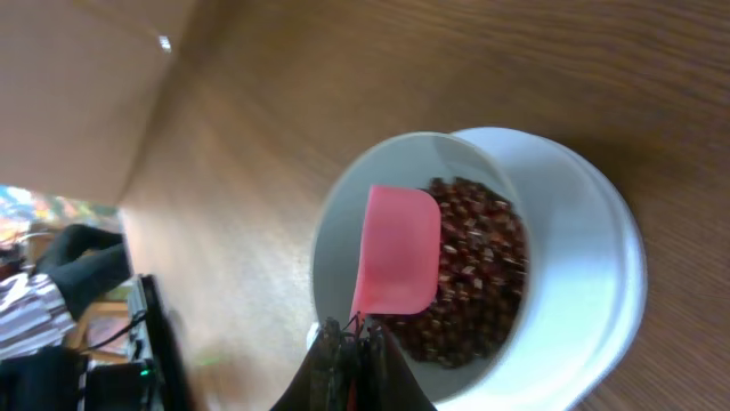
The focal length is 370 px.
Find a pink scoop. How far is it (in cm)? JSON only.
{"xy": [396, 283], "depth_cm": 10.2}
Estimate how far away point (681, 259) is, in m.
0.17
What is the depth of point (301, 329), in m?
0.33
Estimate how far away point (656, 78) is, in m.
0.19
